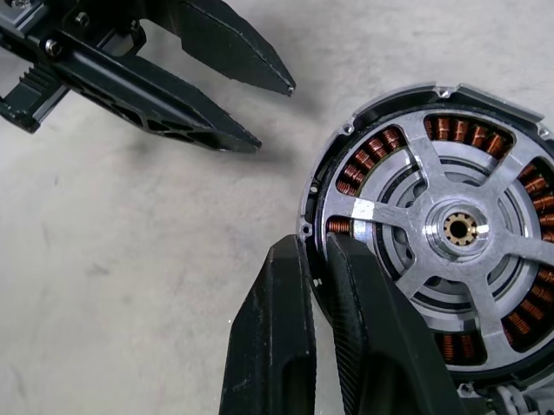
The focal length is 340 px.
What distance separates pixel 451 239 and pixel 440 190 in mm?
14

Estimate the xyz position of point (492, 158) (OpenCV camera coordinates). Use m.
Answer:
(0.065, -0.015, 0.104)

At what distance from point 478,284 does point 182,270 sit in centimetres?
10.7

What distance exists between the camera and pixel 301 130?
156 mm

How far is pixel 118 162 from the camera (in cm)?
16.4

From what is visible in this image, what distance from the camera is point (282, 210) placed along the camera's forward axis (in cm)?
14.5

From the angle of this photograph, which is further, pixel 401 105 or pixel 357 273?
pixel 401 105

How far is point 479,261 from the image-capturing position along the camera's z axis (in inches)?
3.67

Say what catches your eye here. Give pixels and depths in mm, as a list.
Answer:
- motor housing [451,235]: 94 mm

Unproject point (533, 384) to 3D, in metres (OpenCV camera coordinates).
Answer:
(0.067, 0.046, 0.090)

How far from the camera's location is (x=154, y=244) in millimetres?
148

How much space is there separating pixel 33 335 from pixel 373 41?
0.674 feet

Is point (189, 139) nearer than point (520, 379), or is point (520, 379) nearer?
point (520, 379)

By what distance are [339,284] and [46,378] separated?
0.134 metres

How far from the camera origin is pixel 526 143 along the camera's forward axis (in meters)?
0.100

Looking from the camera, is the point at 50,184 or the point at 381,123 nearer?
the point at 381,123

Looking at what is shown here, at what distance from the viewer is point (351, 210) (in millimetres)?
101

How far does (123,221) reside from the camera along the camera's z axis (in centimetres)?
15.3
